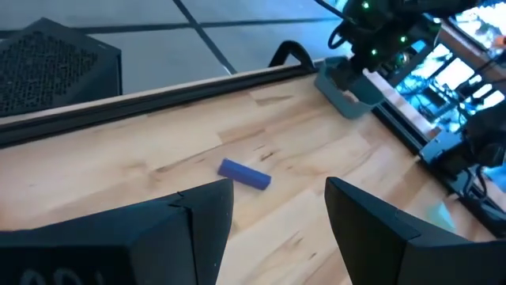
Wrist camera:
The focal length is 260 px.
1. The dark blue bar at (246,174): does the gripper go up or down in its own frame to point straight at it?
Go down.
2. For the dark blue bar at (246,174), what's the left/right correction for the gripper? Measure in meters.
I'd say 0.025 meters to the left.
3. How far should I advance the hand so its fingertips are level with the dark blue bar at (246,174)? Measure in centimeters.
23.9 centimeters.
